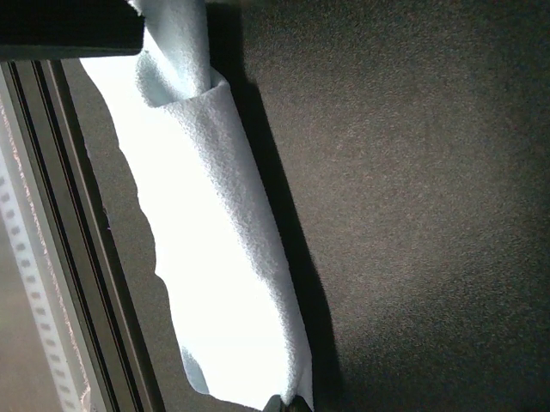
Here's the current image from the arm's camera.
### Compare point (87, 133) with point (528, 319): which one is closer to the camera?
point (528, 319)

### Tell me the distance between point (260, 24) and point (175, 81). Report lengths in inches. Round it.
1

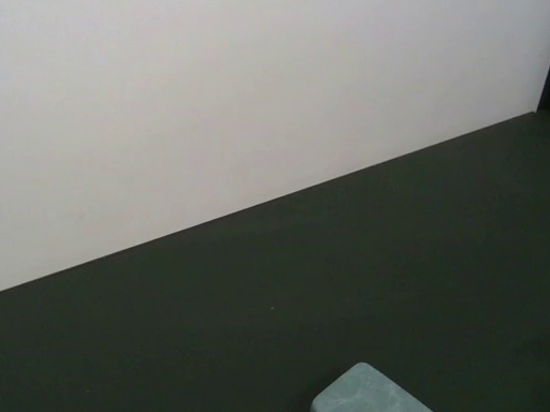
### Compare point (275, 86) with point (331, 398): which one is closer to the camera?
point (331, 398)

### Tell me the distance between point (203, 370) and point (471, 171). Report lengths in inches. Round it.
19

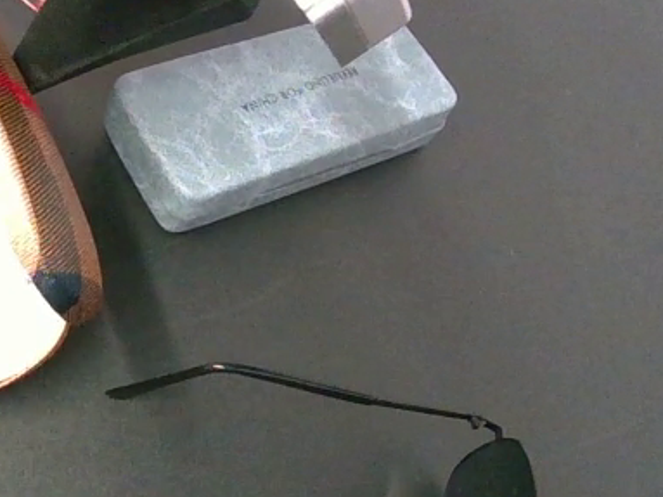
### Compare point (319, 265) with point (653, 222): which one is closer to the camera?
point (319, 265)

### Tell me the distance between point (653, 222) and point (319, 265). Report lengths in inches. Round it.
8

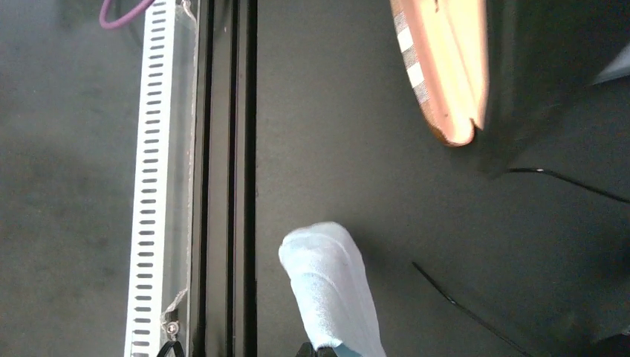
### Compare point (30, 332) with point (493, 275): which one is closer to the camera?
point (493, 275)

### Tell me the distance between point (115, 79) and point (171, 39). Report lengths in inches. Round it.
3

